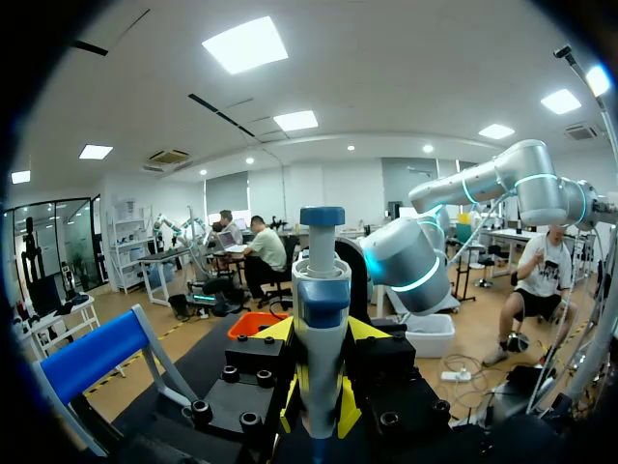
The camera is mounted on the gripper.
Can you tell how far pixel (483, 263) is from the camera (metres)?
2.425 metres.
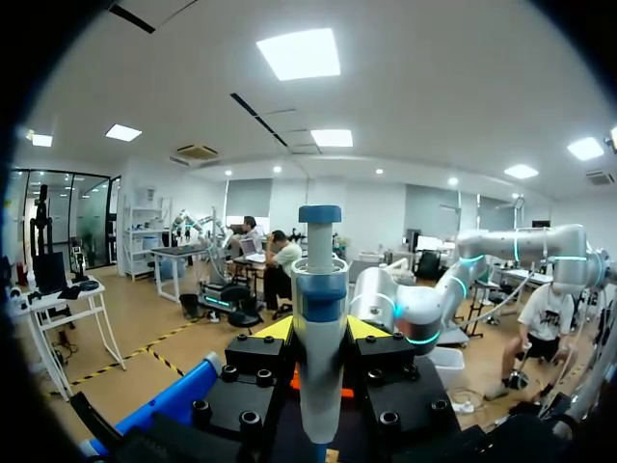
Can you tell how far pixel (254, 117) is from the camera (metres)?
2.252 metres.
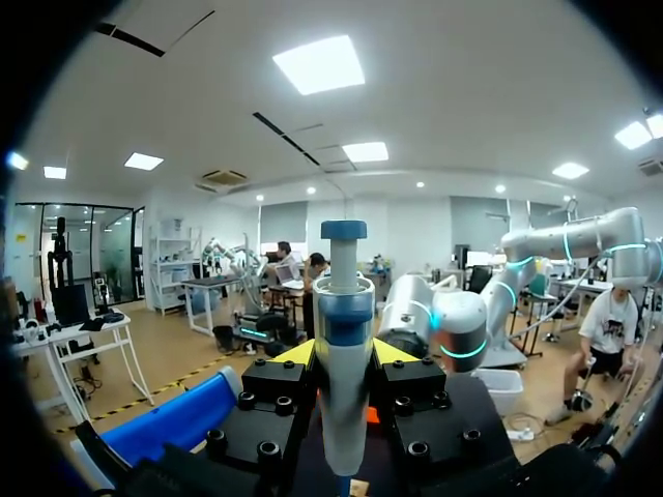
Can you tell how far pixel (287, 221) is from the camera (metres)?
5.983 metres.
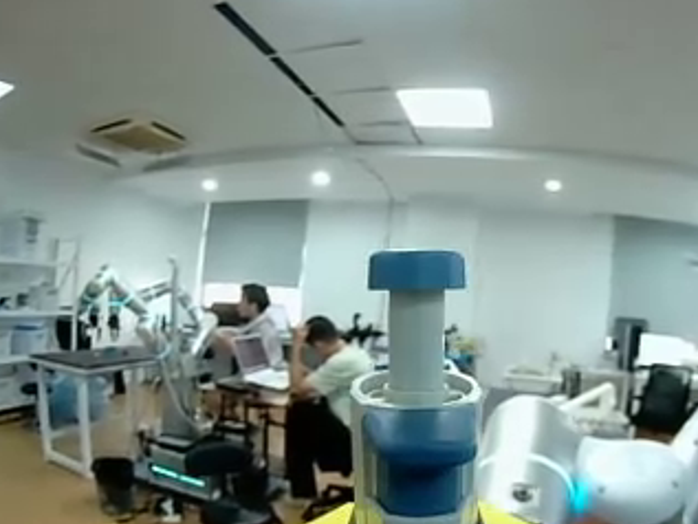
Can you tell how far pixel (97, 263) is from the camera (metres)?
4.931 metres.
